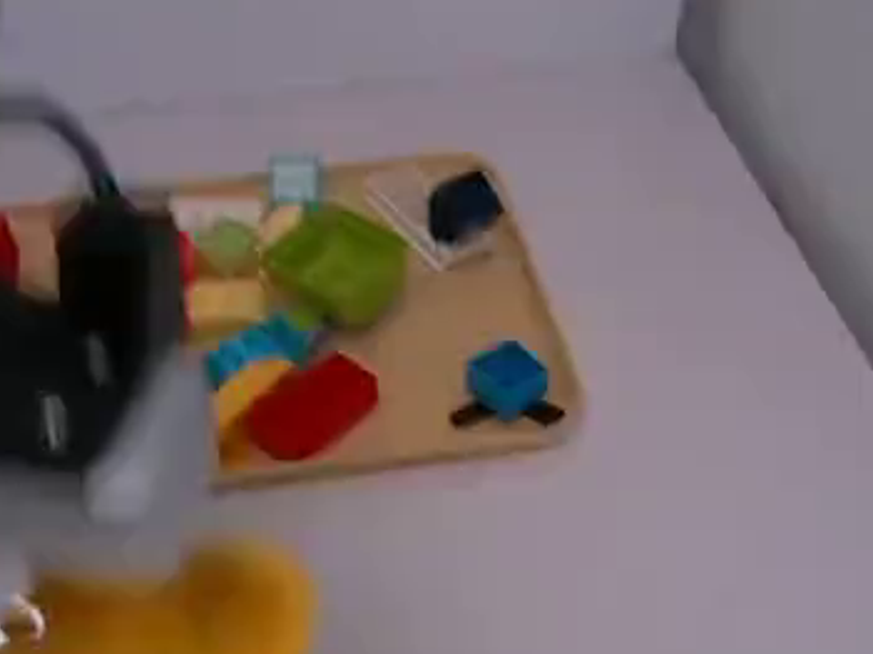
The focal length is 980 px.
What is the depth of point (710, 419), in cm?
51.7
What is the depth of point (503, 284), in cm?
59.2
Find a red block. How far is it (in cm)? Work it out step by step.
Location: (314, 404)
Edge pixels: (262, 449), (361, 366)
Span in pixels = √((361 - 262)² + (449 - 366)²) = 129 px
Actual span ≈ 6.8 cm
Depth = focal length · actual span / span in pixels = 980 · 6.8 / 129 = 51.7 cm
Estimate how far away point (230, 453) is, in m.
0.501
